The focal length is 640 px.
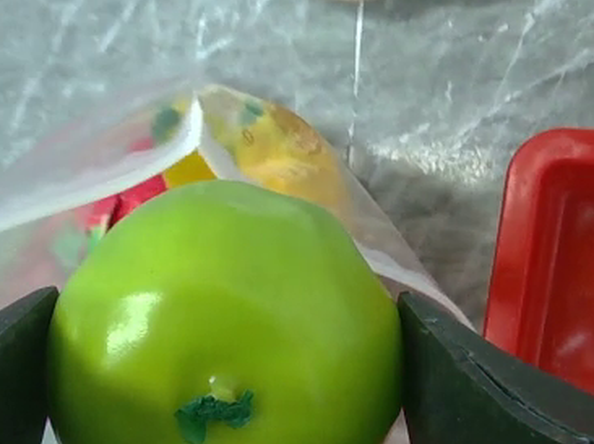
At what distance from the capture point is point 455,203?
13.70 inches

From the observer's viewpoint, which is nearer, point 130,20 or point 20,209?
point 20,209

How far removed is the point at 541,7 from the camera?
1.093 ft

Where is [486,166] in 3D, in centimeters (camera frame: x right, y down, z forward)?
(9.8, -2.9, 34.2)

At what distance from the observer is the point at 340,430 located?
0.116 m

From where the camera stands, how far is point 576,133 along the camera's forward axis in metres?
0.253

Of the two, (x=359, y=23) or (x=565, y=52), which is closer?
(x=565, y=52)

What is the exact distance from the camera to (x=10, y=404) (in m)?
0.111

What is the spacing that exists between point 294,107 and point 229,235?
0.903 ft

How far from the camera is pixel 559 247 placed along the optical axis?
321 millimetres

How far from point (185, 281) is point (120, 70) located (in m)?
0.364

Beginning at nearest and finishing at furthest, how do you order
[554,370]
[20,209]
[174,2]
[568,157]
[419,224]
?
[20,209]
[568,157]
[554,370]
[419,224]
[174,2]

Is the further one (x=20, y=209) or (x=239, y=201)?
(x=20, y=209)

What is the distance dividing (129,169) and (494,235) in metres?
0.233

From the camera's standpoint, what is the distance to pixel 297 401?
0.112 m

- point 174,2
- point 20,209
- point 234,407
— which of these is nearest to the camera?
point 234,407

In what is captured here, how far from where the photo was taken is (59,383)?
11.9 cm

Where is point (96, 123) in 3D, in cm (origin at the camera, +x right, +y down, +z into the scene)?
(-14.3, -7.0, 44.5)

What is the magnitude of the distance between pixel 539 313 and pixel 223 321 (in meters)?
0.247

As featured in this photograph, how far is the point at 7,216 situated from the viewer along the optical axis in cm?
15.6

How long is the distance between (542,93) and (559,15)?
0.039m

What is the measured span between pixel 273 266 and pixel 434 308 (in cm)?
3.6

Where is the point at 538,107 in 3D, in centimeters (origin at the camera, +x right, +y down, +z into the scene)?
(12.2, -5.8, 33.3)
